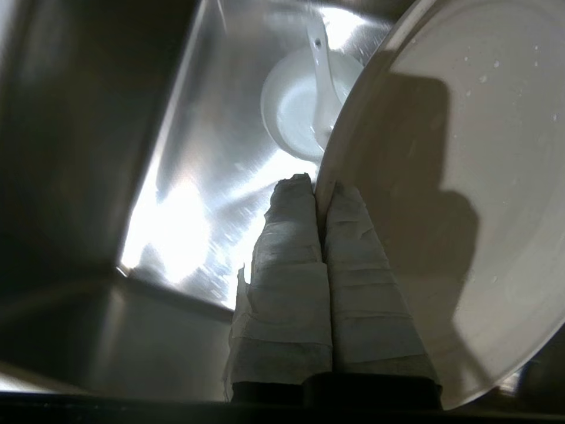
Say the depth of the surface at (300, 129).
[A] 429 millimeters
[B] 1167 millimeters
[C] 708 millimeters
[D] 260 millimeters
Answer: A
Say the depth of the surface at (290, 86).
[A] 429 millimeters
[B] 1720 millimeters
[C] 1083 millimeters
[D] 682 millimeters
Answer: A
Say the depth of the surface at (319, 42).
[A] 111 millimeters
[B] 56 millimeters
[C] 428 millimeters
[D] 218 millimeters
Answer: C
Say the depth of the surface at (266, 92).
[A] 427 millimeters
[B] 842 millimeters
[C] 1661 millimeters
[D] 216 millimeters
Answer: A
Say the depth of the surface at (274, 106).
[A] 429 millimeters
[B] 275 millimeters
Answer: A
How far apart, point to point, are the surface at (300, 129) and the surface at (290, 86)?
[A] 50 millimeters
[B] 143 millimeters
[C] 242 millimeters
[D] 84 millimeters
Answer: A
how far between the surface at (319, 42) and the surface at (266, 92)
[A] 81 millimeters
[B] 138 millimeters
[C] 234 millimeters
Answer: A
